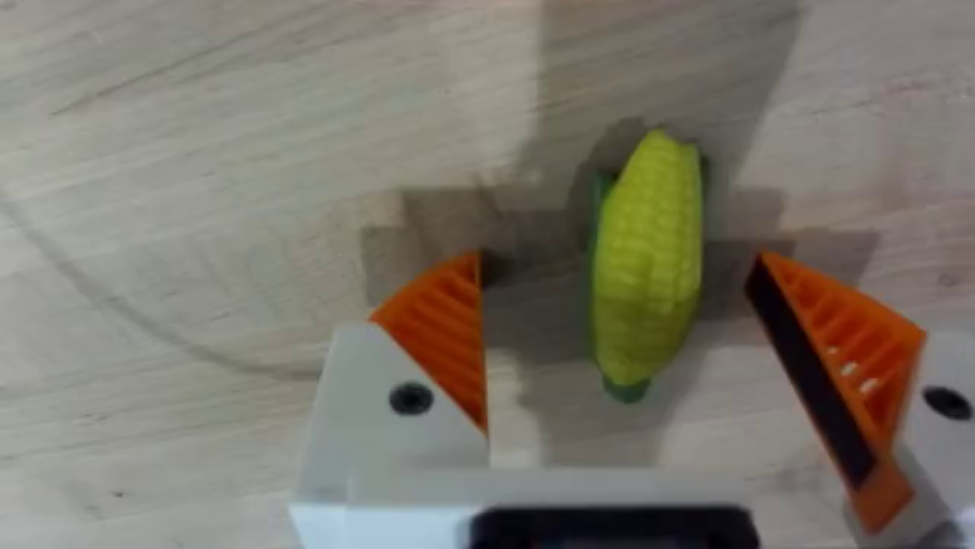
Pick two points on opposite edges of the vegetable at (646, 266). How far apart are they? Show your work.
Real size ≈ 3.4 cm
Endpoints: (590, 266), (703, 266)
Size in pixels = 703 - 590 = 113 px
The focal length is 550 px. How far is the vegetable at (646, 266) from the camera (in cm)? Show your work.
Depth = focal length × real size / size in pixels = 550 × 3.4 / 113 = 16.5 cm
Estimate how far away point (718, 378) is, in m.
0.221
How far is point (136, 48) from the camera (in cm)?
16.3
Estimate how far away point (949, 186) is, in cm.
18.5
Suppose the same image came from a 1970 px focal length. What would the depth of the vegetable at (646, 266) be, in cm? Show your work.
Depth = focal length × real size / size in pixels = 1970 × 3.4 / 113 = 59.3 cm
